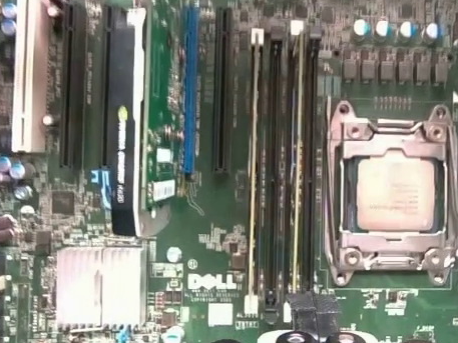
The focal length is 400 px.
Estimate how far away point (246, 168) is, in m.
0.222
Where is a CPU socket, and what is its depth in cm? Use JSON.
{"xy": [393, 207], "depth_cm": 21.9}
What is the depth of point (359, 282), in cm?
22.4
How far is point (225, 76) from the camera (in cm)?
21.5
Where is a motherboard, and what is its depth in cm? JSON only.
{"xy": [240, 124], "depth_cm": 22.2}
